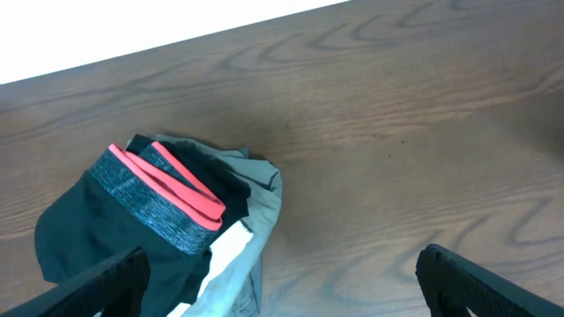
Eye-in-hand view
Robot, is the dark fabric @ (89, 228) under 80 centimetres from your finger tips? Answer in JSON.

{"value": true}

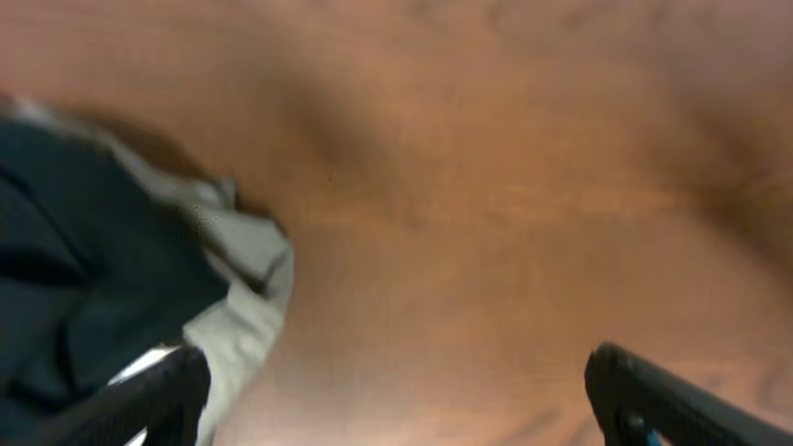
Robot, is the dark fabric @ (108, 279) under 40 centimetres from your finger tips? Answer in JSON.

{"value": true}

